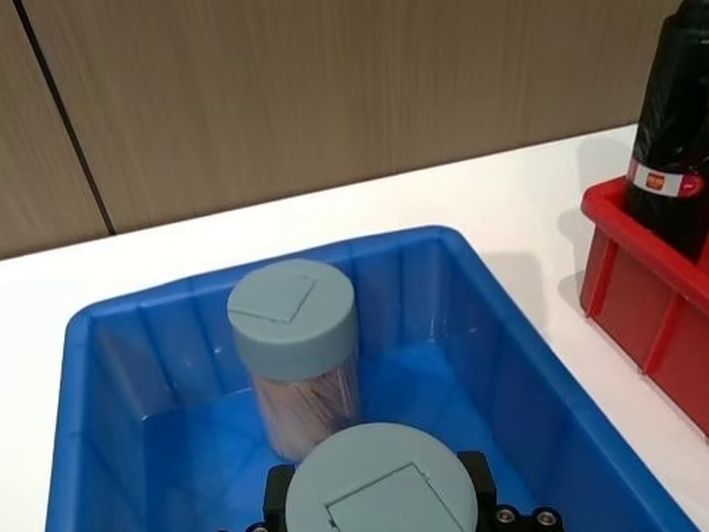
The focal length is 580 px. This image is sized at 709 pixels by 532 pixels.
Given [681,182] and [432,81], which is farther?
[432,81]

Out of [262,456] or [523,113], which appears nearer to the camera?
[262,456]

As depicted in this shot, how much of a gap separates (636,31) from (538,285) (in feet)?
0.836

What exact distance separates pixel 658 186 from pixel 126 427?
252mm

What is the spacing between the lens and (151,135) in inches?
15.29

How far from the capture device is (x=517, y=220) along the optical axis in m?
0.405

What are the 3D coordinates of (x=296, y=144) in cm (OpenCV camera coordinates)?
(-4.2, -8.8, 42.6)

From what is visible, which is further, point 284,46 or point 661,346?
point 284,46

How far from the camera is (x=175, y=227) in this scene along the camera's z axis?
0.417 metres

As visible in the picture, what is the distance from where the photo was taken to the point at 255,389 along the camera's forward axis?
0.221 m

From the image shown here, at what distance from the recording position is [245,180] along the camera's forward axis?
0.428 meters

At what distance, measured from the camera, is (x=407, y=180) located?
1.497 ft

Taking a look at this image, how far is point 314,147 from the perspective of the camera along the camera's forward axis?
43.1 cm

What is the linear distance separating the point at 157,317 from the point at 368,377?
106 millimetres

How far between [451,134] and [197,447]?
314 millimetres

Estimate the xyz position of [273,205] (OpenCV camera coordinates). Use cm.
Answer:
(-6.1, -4.5, 43.5)

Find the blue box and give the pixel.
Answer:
(117,390)

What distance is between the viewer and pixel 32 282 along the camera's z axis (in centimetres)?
37.4
